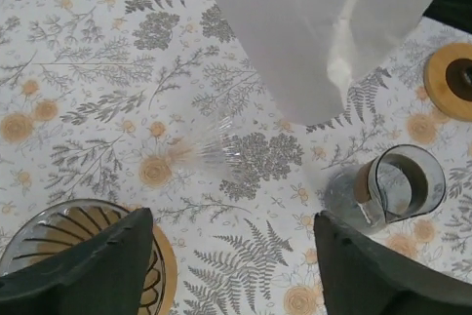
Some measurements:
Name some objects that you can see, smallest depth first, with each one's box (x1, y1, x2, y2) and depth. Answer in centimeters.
1. clear plastic object: [324, 145, 446, 234], 41.8 cm
2. clear plastic object: [166, 113, 244, 183], 49.1 cm

